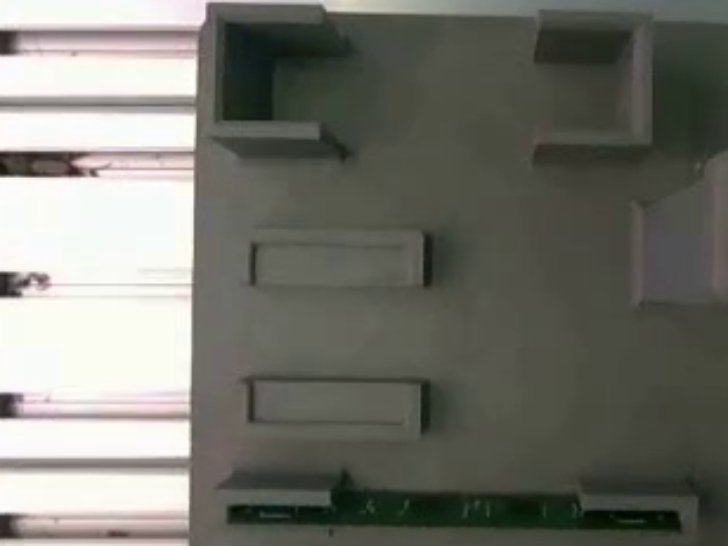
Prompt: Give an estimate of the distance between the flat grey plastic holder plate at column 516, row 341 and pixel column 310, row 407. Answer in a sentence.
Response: I'd say 68 millimeters.

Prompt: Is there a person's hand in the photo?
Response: No, there is no hand in view.

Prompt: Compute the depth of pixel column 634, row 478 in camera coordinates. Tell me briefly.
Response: Looks like 291 millimeters.

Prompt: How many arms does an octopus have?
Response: An octopus has eight arms.

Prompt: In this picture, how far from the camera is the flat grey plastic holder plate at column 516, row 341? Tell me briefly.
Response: 296 millimeters.

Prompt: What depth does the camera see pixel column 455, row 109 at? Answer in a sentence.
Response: It's about 299 millimeters away.

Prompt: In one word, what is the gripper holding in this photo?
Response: Nothing

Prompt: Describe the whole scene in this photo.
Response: A flat grey surface with raised brackets and two rectangular bars fills most of the view. A narrow green strip with pale marks sits along the bottom edge. On the left is a very bright white area crossed by thin horizontal lines.

